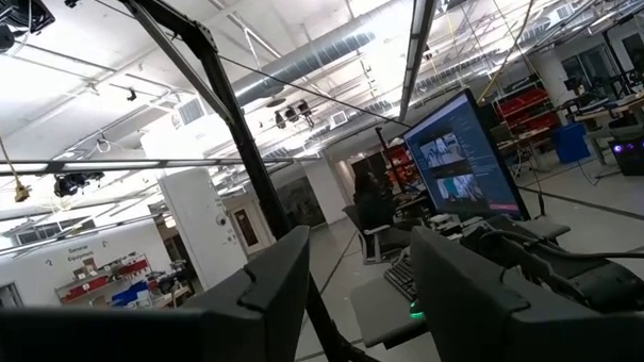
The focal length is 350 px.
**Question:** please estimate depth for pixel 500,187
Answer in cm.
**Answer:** Depth: 103.2 cm.

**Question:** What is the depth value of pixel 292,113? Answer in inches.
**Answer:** That's 225.2 in.

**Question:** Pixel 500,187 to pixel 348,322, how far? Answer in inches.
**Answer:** Somewhere around 103.1 in.

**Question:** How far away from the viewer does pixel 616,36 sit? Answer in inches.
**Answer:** 207.5 in.

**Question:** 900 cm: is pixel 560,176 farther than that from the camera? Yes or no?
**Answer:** No

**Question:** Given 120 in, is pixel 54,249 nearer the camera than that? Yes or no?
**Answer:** No

